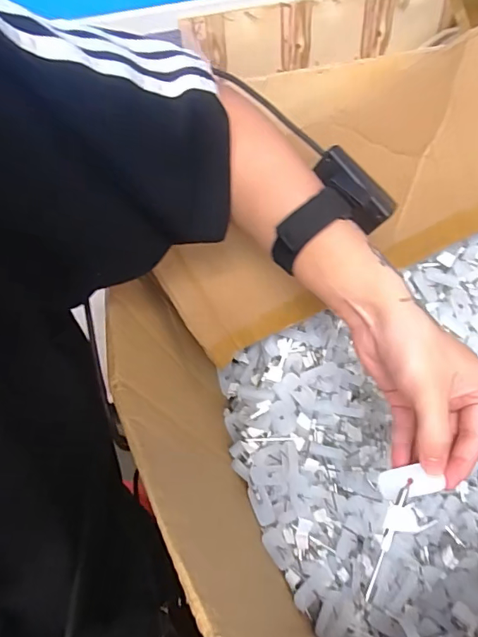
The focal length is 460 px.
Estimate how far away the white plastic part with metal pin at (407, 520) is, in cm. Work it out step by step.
Endpoints: (382, 471), (367, 603)
True size ≈ 8.3 cm
Size in pixels = √((382 − 367)² + (603 − 471)²) = 133 px
Distance = focal length × true size ÷ size in pixels = 460 × 8.3 ÷ 133 = 28.7 cm
